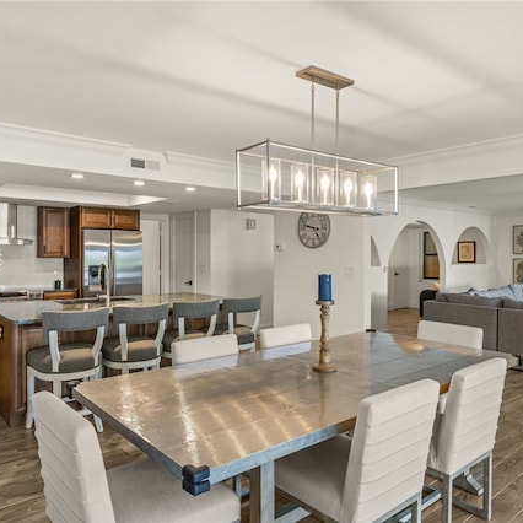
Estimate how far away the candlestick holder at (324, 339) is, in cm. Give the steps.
Endpoints: (324, 301), (324, 373)
True size ≈ 37.5 cm
Apparent size = 373 - 301 = 72 px
Focal length ≈ 460 px
Distance = focal length · true size / apparent size = 460 · 37.5 / 72 = 239.6 cm
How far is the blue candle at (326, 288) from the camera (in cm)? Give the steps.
Endpoints: (325, 273), (325, 302)
True size ≈ 14.7 cm
Apparent size = 302 - 273 = 29 px
Distance = focal length · true size / apparent size = 460 · 14.7 / 29 = 233.2 cm
